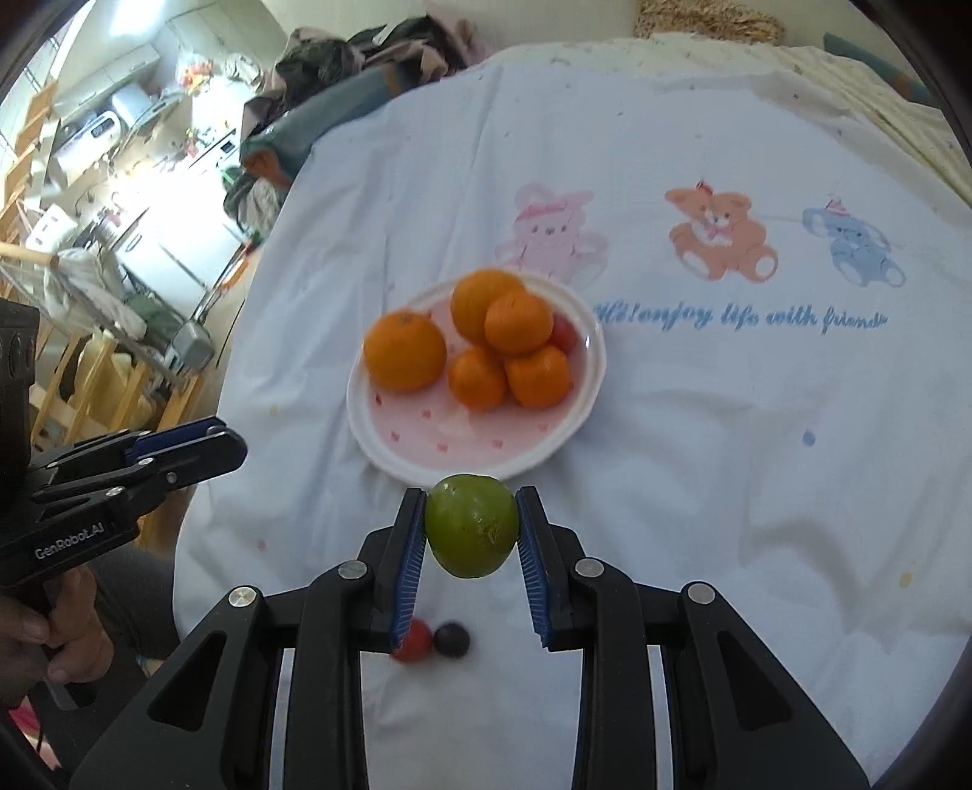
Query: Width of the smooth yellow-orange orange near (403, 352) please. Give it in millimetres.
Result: 62
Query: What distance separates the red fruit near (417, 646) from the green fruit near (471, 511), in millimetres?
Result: 136
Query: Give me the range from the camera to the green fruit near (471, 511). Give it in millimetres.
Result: 106
